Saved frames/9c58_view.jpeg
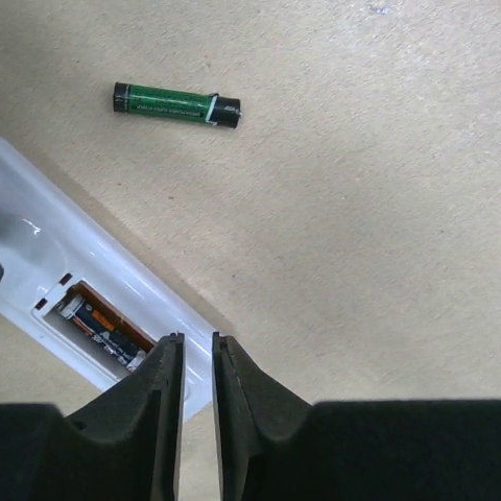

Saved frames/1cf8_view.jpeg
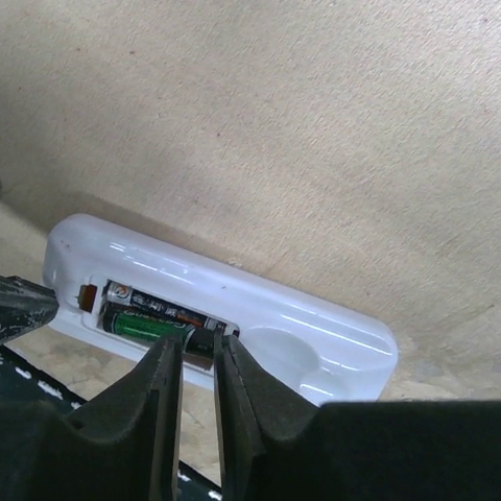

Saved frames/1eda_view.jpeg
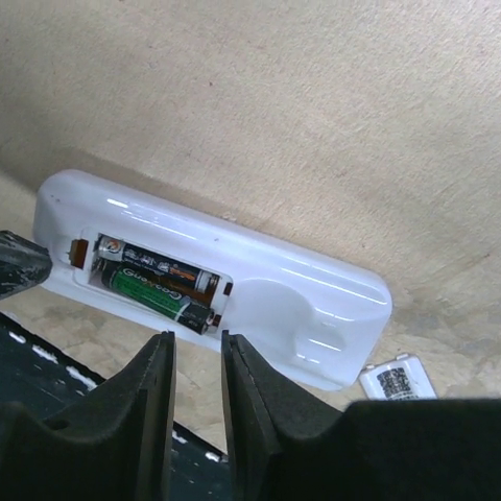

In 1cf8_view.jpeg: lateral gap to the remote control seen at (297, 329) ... Right 1.3 inches
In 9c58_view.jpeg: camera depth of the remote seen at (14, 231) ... 6.1 inches
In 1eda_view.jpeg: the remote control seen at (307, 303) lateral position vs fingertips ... Right 1.5 inches
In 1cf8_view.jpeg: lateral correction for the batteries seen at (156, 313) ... Left
